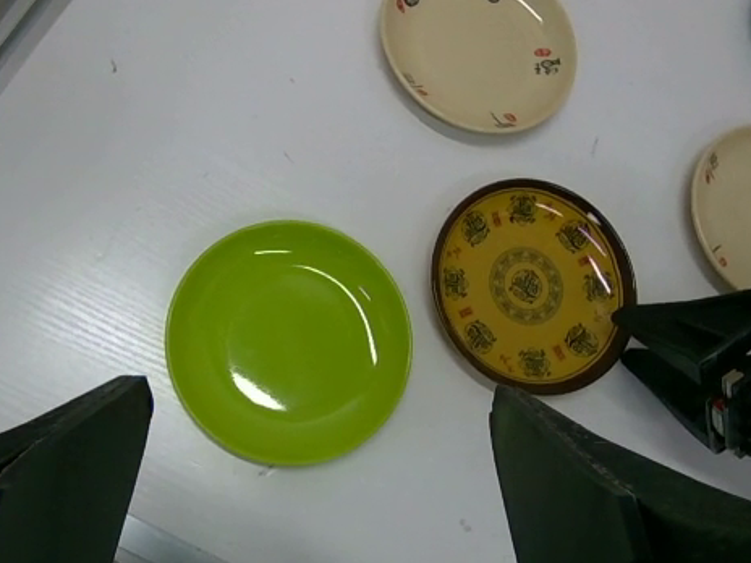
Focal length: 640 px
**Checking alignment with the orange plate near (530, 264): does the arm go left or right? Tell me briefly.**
Hmm, right.

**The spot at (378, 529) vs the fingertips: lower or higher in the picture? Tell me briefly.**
The spot at (378, 529) is lower in the picture.

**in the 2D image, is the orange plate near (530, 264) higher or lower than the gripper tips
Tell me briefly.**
The orange plate near (530, 264) is higher in the 2D image.

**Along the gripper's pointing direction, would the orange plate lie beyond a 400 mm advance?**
no

